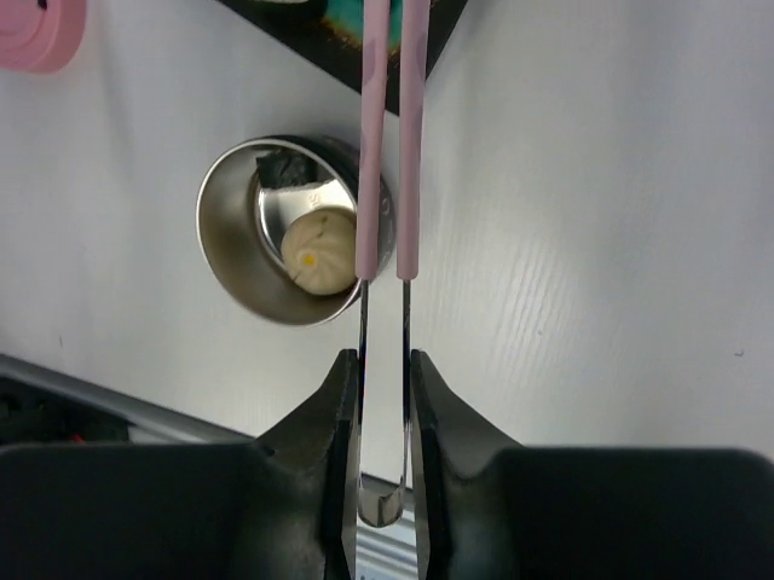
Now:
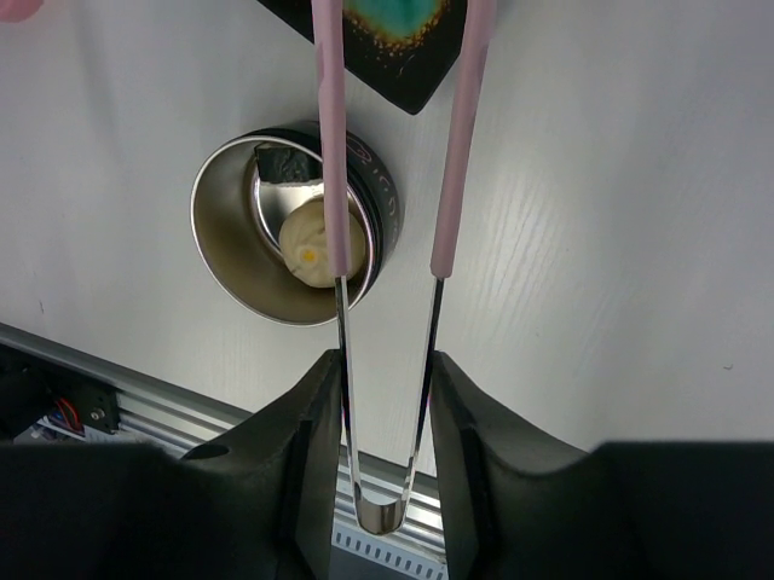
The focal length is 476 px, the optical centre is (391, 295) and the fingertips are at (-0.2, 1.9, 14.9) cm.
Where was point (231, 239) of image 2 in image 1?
[235, 246]
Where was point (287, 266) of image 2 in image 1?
[288, 272]
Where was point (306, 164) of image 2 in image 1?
[303, 168]
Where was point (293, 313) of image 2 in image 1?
[294, 316]
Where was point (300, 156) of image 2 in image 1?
[297, 161]
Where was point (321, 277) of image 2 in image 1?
[321, 282]
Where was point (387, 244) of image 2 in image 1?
[382, 244]
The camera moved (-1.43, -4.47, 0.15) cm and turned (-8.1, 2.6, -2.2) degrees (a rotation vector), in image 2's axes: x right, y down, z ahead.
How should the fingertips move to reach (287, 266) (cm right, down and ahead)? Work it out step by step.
In image 1: (288, 272)
Lens distortion: small
Without the rotation = (288, 272) rotated by (8.1, -2.6, 2.2) degrees = (265, 198)
Shift in y = 198 - 266 = -68 px
Pixels from centre = 198 - 295 = -97 px
Depth = (focal length * move down - pixels from centre * move ahead) / shift = (476 * (-4.47) - (-97) * 0.15) / (-68) = (-2127.72 - (-14.55)) / (-68) = -2113.17 / (-68) = 31.1 cm
Right of the camera = (x - centre x) * depth / focal length = (287 - 391) * 31.1 / 476 = -6.8 cm
Down from the camera = (y - centre y) * depth / focal length = (266 - 295) * 31.1 / 476 = -1.9 cm
Offset = (right, down, depth) - fingertips = (-6.8, -1.9, 31.1) - (-0.2, 1.9, 14.9) = (-6.6, -3.8, 16.2) cm
Between the fingers? no
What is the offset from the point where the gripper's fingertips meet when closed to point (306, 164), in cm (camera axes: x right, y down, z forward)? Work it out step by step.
In image 1: (303, 168)
Lens distortion: small
Without the rotation = (303, 168) rotated by (8.1, -2.6, 2.2) degrees = (282, 87)
Shift in y = 87 - 164 = -77 px
Pixels from centre = 87 - 295 = -208 px
Depth = (focal length * move down - pixels from centre * move ahead) / shift = (476 * (-4.47) - (-208) * 0.15) / (-77) = (-2127.72 - (-31.2)) / (-77) = -2096.52 / (-77) = 27.2 cm
Right of the camera = (x - centre x) * depth / focal length = (306 - 391) * 27.2 / 476 = -4.9 cm
Down from the camera = (y - centre y) * depth / focal length = (164 - 295) * 27.2 / 476 = -7.5 cm
Offset = (right, down, depth) - fingertips = (-4.9, -7.5, 27.2) - (-0.2, 1.9, 14.9) = (-4.7, -9.4, 12.3) cm
Between the fingers? no
